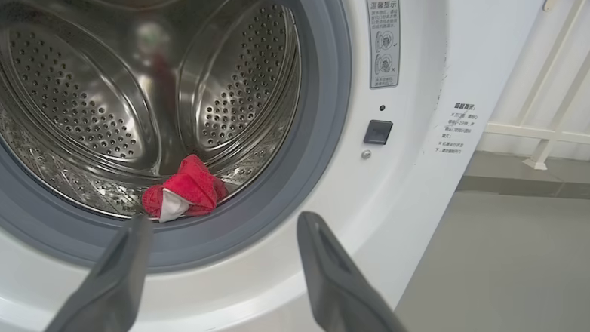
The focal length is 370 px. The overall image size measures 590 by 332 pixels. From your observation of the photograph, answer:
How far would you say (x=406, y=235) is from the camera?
394 mm

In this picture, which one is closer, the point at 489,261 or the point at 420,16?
the point at 420,16

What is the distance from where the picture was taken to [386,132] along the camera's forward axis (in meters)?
0.348

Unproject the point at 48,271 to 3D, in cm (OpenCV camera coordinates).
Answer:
(-22.4, 9.8, 30.3)

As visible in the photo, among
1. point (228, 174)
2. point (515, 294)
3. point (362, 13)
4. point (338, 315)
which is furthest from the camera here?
point (515, 294)

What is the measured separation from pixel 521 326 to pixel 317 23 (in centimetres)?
85.4

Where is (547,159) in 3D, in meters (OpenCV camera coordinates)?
(1.030, -0.026, 1.709)

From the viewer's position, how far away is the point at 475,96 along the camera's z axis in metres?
0.338

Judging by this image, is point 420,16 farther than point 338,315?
Yes

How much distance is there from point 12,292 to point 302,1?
0.357 meters

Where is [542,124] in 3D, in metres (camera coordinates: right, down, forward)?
(0.977, -0.167, 1.648)

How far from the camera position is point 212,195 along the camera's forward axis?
0.388 m

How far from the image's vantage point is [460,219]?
1.216m

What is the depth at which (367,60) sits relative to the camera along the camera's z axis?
1.016 feet

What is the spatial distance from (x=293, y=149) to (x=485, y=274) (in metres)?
0.839

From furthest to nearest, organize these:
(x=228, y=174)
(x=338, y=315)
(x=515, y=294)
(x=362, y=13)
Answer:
1. (x=515, y=294)
2. (x=228, y=174)
3. (x=362, y=13)
4. (x=338, y=315)

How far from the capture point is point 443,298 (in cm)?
87.7

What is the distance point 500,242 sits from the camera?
1.139 metres

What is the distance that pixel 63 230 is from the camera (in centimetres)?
30.1

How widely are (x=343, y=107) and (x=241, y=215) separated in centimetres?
14.3

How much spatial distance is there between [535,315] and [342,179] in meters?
0.776

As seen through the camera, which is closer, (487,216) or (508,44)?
(508,44)

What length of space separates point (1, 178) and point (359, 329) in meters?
0.325
